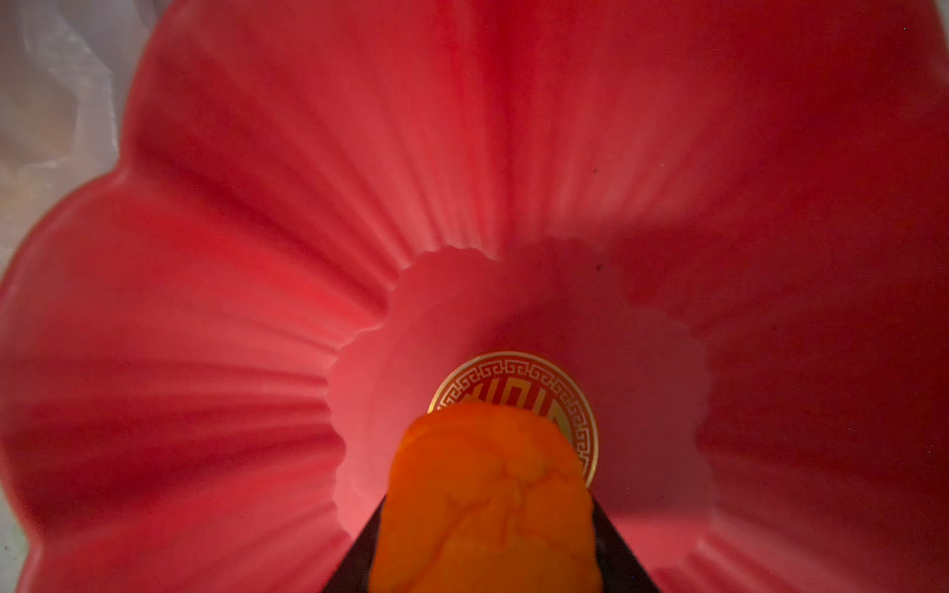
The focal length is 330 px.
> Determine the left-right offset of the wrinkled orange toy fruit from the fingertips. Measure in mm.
2 mm right.
